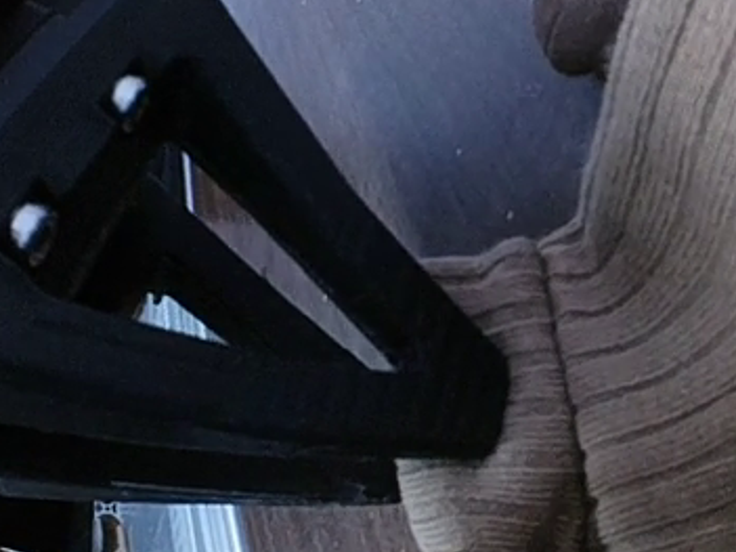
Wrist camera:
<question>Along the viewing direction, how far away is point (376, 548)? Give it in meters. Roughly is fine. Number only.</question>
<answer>0.16</answer>
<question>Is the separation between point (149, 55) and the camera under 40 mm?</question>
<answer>No.</answer>
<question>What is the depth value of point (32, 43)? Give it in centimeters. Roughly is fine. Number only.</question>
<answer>8</answer>
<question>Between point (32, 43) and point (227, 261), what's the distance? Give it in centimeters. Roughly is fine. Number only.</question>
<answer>6</answer>
